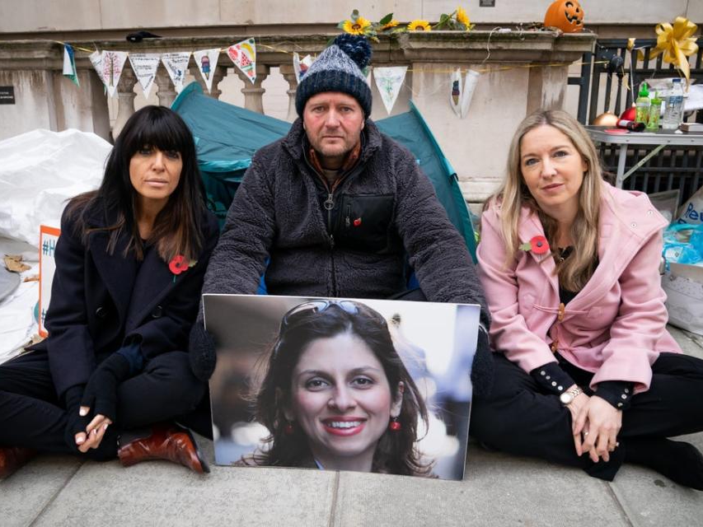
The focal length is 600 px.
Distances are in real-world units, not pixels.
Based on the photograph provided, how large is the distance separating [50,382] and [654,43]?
4444 millimetres

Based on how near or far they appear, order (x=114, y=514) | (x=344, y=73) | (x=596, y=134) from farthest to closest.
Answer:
(x=596, y=134), (x=344, y=73), (x=114, y=514)

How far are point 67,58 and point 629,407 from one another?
4.25m

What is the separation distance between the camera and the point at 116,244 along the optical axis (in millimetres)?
2156

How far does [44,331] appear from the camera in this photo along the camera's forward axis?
272 cm

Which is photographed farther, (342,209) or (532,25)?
(532,25)

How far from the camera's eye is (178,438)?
6.64 feet

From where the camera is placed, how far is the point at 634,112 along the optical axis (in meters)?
3.94

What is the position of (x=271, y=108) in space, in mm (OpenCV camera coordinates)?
(-1067, -2071, 7954)

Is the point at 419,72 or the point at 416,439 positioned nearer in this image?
the point at 416,439

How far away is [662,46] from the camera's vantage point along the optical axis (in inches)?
157

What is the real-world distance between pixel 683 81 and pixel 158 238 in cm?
356

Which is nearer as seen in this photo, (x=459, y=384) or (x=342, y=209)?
(x=459, y=384)

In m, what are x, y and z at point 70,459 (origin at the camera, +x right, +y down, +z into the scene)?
(-0.99, 0.69, 2.08)

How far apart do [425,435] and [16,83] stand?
13.7 ft

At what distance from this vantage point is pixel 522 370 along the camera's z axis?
6.84ft

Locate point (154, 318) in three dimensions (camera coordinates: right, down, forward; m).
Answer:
(-0.72, 0.20, 2.16)

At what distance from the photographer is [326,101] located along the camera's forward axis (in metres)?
2.14

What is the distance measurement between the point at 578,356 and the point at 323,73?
1.37m

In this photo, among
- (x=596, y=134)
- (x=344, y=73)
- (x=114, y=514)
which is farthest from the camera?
(x=596, y=134)

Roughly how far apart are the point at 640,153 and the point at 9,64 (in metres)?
5.03

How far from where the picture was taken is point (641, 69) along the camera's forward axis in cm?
447

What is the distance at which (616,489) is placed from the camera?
6.31 feet
